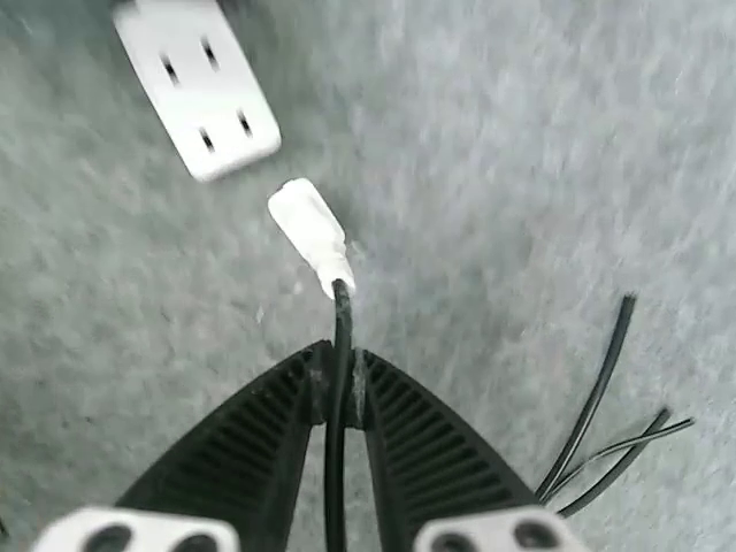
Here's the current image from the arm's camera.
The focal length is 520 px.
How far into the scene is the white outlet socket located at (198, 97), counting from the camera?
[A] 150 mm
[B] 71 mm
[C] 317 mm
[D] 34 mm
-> [A] 150 mm
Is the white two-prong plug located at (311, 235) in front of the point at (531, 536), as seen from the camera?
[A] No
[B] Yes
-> [A] No
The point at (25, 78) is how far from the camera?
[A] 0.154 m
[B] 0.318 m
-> [A] 0.154 m
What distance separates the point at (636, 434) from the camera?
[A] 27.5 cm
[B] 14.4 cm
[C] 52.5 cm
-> [A] 27.5 cm
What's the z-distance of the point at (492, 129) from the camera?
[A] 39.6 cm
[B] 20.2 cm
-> [B] 20.2 cm
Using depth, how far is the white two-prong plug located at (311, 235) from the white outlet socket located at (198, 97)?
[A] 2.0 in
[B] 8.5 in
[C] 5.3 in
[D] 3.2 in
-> [A] 2.0 in
